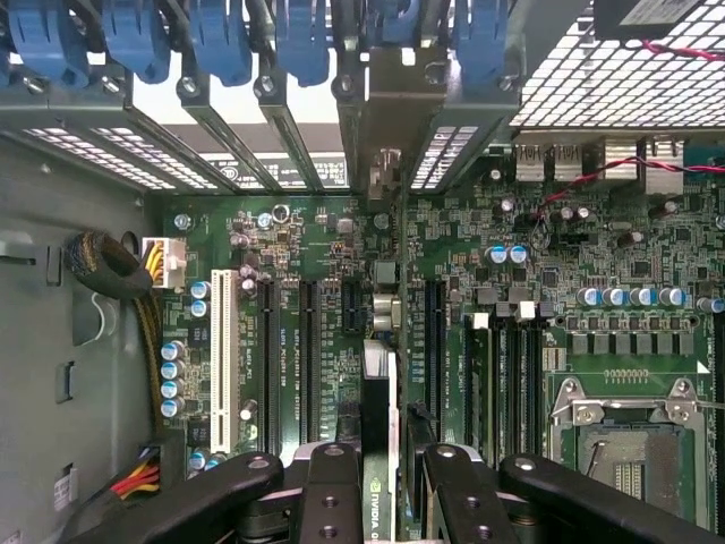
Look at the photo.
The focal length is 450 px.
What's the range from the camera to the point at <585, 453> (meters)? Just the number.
0.217

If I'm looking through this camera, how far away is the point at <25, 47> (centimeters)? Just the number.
10.2

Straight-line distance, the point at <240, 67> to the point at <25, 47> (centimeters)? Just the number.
4.9

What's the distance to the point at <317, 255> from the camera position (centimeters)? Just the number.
22.2

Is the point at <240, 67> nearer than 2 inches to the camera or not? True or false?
False

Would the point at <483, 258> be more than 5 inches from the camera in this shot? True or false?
True

